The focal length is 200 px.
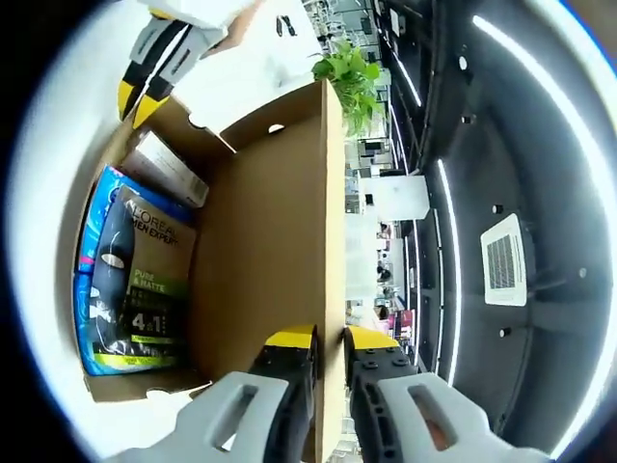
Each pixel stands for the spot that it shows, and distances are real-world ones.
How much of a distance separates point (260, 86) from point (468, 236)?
3.598 m

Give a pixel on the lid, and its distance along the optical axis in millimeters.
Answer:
[275,241], 168 millimeters

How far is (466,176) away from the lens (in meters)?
2.701

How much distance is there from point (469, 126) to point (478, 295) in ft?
8.815

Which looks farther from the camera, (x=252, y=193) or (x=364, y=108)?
(x=364, y=108)

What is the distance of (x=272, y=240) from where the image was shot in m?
0.170

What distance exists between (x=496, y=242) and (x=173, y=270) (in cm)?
289.5

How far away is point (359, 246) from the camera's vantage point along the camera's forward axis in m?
1.039

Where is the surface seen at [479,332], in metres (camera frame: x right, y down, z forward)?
(2.433, 1.493, 2.171)

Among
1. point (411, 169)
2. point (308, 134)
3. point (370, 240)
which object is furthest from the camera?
point (411, 169)

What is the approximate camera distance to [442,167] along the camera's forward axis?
3535 millimetres

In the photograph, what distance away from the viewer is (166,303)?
0.516 ft

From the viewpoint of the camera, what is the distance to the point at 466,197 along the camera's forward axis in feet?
9.167

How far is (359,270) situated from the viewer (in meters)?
1.010

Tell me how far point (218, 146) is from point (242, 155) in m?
0.040

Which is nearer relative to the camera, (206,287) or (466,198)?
(206,287)

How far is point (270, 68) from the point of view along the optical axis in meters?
0.473

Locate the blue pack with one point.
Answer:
(85, 301)

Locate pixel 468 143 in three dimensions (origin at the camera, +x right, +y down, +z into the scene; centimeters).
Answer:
(238.5, -151.2, 244.0)
